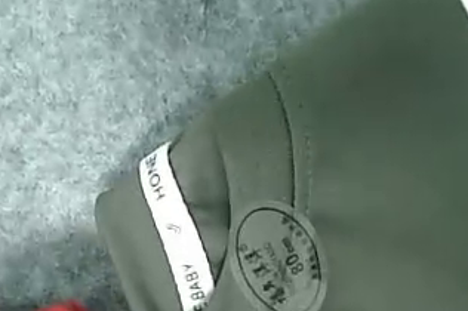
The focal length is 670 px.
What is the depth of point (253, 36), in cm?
18.3
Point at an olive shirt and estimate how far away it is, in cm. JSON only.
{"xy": [434, 231], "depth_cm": 18.2}
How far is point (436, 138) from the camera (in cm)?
17.5
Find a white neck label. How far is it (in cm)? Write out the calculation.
Location: (175, 239)
Edge pixels: (152, 153), (202, 308)
Apparent size = √((202 - 152)² + (308 - 153)²) = 163 px
Physical size ≈ 4.6 cm
Depth = focal length · physical size / apparent size = 670 · 4.6 / 163 = 18.9 cm
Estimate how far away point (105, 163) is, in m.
0.195
